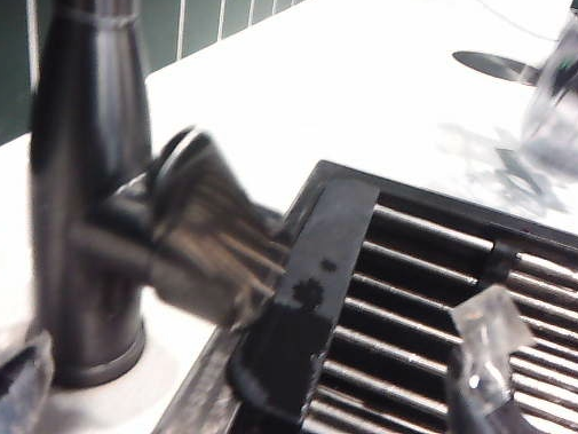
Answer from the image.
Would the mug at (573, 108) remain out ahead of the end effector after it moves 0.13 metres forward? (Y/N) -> Y
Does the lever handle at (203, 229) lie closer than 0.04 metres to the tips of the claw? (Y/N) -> Y
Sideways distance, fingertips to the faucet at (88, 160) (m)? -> 0.056 metres left
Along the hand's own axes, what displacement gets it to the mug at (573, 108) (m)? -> 0.203 metres right, 0.065 metres down, 0.273 metres forward
